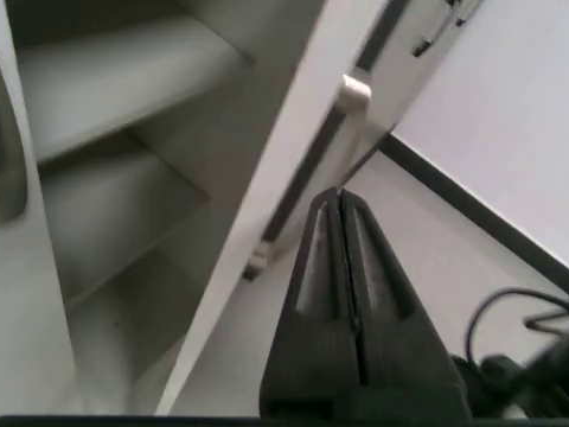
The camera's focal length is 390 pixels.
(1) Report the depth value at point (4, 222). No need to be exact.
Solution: approximately 16 centimeters
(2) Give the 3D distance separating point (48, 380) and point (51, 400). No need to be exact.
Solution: approximately 3 centimeters
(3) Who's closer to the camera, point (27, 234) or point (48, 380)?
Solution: point (27, 234)
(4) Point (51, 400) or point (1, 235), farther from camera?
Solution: point (51, 400)
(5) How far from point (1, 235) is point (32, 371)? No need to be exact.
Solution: approximately 12 centimeters
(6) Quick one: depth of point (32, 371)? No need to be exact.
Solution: approximately 24 centimeters
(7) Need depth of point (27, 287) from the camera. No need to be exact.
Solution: approximately 20 centimeters
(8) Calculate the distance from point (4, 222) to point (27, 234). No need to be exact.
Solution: approximately 3 centimeters
